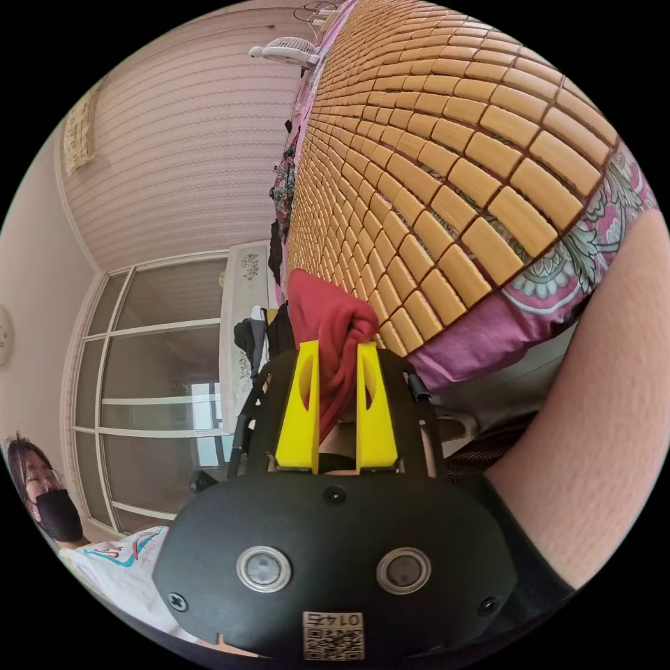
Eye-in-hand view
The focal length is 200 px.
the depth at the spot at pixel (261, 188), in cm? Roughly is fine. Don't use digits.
One hundred fifty-eight centimetres
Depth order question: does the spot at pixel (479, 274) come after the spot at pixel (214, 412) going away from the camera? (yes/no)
No
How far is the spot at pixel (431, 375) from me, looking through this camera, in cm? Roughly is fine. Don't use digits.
Nineteen centimetres
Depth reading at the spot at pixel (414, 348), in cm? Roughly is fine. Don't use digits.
Eighteen centimetres
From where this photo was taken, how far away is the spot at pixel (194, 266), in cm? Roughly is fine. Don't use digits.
Two hundred two centimetres
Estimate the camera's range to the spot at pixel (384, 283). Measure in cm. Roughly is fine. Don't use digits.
Twenty centimetres
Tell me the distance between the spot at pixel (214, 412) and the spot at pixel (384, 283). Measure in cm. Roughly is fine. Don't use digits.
One hundred seventy-seven centimetres
